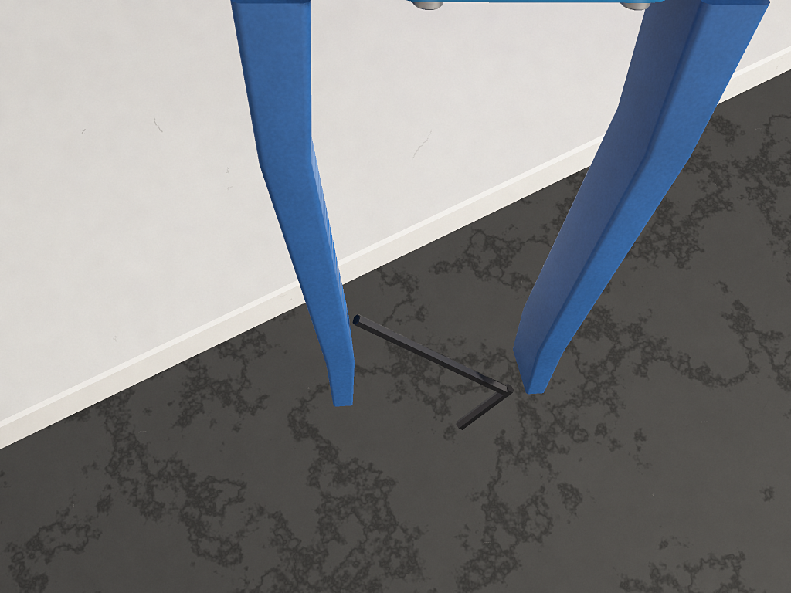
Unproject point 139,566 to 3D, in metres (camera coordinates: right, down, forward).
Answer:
(-0.370, 0.390, 1.189)

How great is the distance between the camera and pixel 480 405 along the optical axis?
243 millimetres

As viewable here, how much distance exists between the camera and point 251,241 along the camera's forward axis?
0.416 meters

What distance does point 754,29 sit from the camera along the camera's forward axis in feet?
0.494

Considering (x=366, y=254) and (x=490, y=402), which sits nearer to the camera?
(x=490, y=402)

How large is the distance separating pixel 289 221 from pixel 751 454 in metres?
1.241

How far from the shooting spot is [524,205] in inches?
54.82

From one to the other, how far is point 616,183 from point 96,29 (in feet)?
1.226

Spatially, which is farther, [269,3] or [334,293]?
[334,293]

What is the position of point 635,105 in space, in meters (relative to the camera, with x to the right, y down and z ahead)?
(0.051, -0.041, 0.175)

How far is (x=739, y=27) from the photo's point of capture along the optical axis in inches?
5.89

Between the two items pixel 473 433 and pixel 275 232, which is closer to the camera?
pixel 275 232

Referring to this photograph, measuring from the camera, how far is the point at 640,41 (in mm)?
171

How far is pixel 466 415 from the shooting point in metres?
0.246

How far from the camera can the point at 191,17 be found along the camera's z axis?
464 mm

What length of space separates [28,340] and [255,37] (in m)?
0.307

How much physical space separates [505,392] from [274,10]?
0.137m
